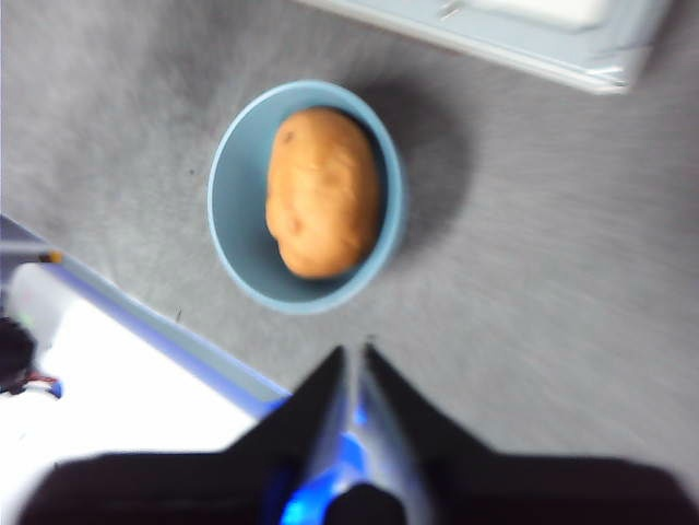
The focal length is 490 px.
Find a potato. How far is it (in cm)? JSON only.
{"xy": [324, 191], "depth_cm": 25.1}
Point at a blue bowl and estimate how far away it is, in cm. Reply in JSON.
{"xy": [235, 209], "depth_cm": 29.5}
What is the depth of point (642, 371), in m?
0.238
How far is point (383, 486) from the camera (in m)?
0.096
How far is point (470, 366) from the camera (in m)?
0.275
